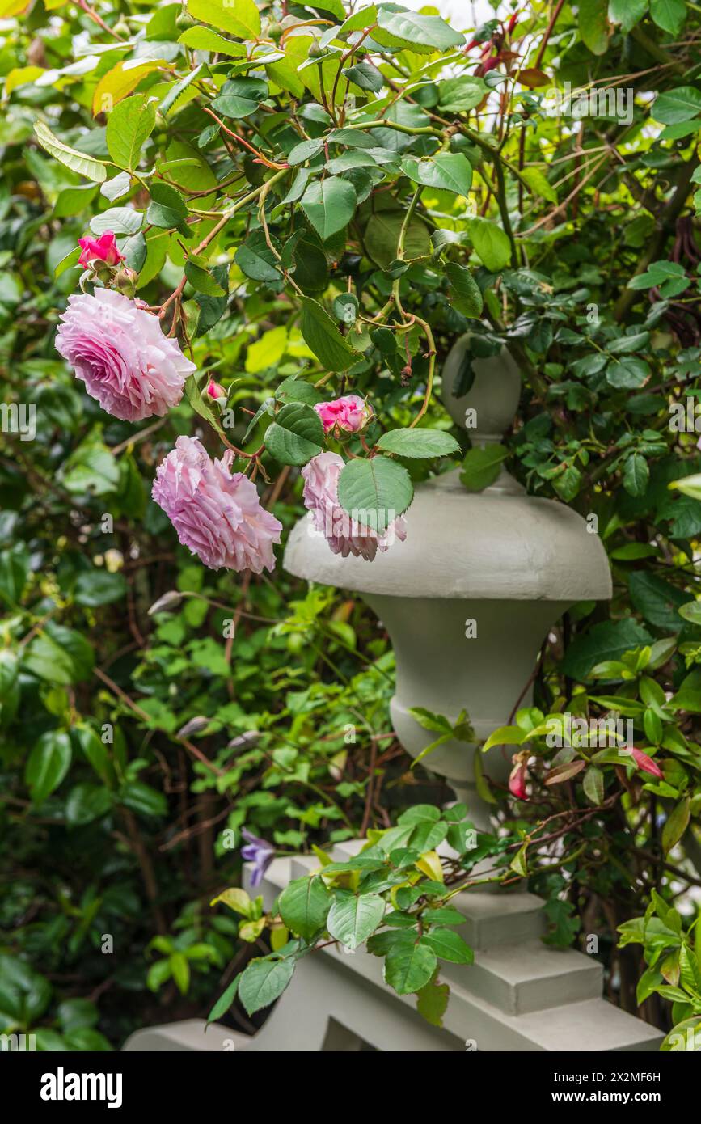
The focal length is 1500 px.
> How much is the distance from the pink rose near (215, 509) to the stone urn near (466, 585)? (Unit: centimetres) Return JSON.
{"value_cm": 26.0}
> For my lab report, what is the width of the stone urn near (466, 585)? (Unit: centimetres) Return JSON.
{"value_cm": 27.1}
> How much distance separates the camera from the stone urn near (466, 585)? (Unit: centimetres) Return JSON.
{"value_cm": 118.6}
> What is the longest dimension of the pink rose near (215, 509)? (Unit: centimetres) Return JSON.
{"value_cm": 10.3}
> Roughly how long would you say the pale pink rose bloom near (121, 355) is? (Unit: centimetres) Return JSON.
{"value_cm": 9.8}
